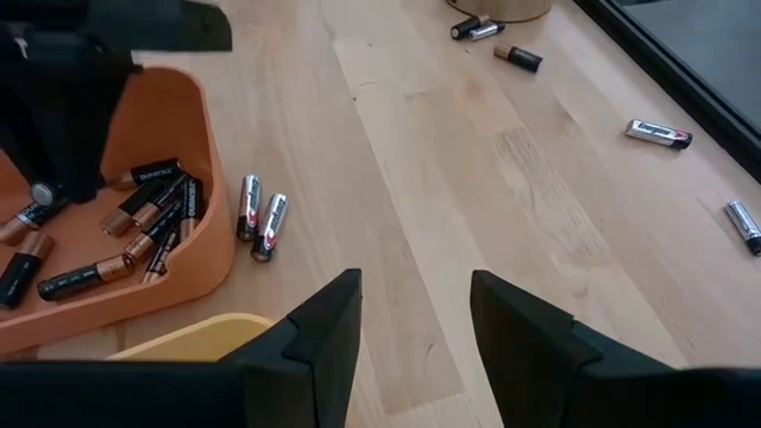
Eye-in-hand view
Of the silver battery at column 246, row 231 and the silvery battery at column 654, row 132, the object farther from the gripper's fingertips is the silvery battery.
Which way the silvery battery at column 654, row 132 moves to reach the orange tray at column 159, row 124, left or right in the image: left.
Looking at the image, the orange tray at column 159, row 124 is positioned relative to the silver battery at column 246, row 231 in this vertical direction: up.
